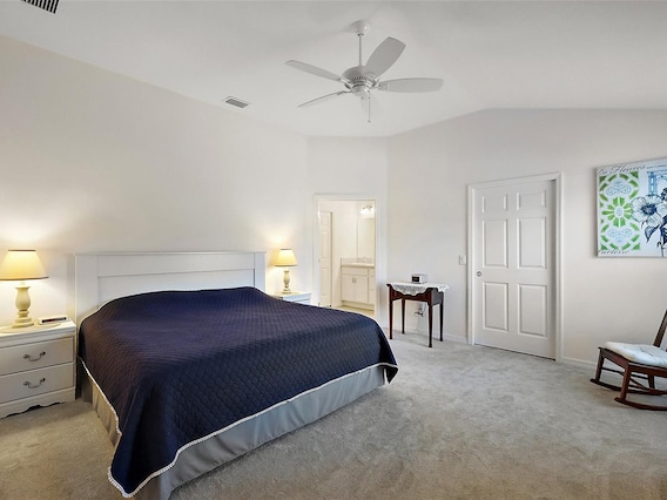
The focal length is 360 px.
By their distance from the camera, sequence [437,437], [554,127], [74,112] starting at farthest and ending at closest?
1. [554,127]
2. [74,112]
3. [437,437]

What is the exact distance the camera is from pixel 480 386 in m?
3.07

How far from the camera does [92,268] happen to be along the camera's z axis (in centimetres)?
314

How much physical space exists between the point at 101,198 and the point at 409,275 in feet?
12.4

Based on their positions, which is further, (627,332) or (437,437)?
(627,332)

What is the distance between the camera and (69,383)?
275 centimetres

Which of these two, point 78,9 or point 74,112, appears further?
point 74,112

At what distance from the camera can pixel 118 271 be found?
3.30m

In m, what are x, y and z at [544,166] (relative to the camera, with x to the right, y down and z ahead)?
(2.26, -0.90, 3.84)

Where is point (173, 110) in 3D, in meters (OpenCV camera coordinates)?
(-1.70, -1.48, 3.77)

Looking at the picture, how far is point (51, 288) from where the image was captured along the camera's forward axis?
3.01 m

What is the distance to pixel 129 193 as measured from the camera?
11.4 ft

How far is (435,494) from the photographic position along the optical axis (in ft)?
5.66

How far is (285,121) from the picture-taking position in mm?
4594

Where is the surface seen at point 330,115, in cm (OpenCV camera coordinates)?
(-4, -165, 439)

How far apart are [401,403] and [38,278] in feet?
9.44

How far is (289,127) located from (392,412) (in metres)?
3.75

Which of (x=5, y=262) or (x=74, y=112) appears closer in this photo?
(x=5, y=262)

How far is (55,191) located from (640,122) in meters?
5.23

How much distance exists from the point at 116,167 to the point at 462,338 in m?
4.32

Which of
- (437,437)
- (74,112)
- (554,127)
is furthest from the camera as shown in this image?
(554,127)

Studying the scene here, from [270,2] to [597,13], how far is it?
1968 mm

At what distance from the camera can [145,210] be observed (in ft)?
11.8
